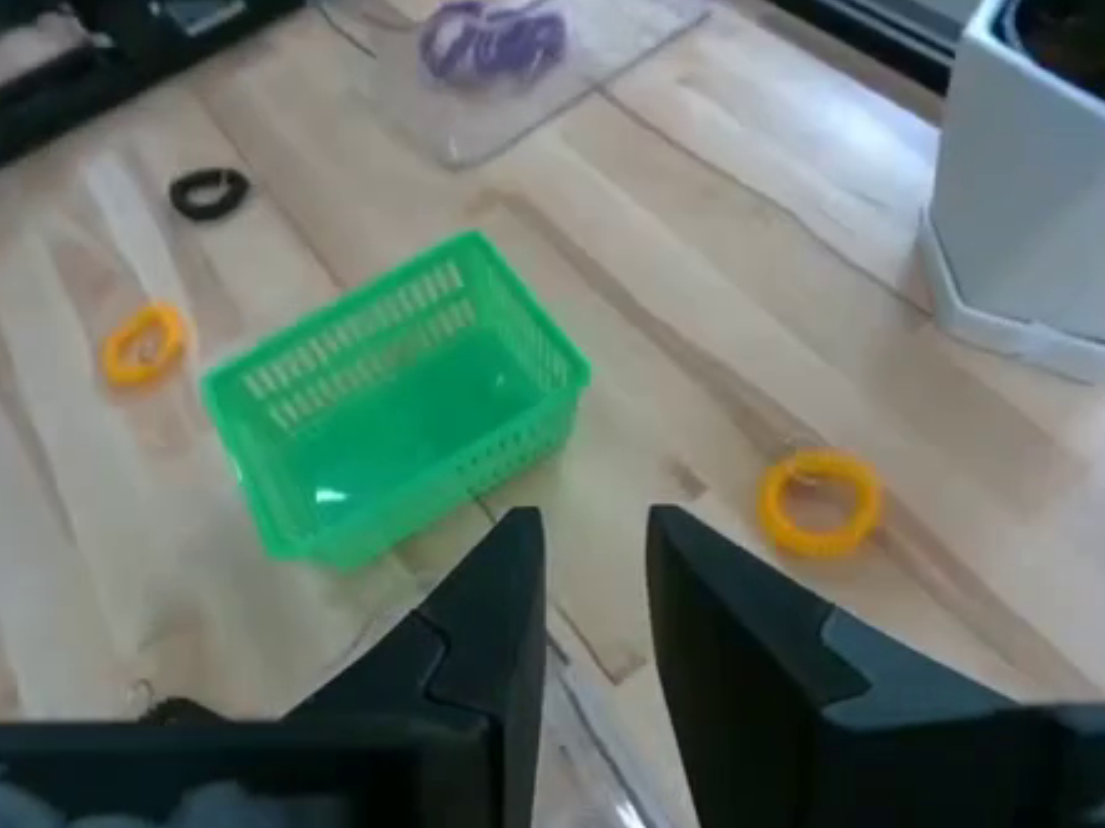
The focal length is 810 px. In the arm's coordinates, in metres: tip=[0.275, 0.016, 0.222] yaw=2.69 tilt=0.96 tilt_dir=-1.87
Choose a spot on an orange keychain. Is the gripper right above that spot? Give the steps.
Orange keychain: at (133, 365)
Where the gripper would land: (699, 796)
Gap right in the image ≈ -0.292 m
Gap up in the image ≈ 0.232 m
Image right, in the arm's axes = (cos(yaw), sin(yaw)) = (cos(2.69), sin(2.69)) = (-0.900, 0.436)
Image up, in the arm's axes = (-sin(yaw), cos(yaw)) = (-0.436, -0.900)
Move = gap right * image right + gap up * image up = -0.292 * (-0.900, 0.436) + 0.232 * (-0.436, -0.900) = (0.162, -0.336) m
New position = tip + move = (0.275, 0.016) + (0.162, -0.336) = (0.437, -0.320) m
Length of the move = sqrt(0.162^2 + (-0.336)^2) = 0.373 m
Lined up (within 0.02 m)? 0.373 >= 0.02, so no
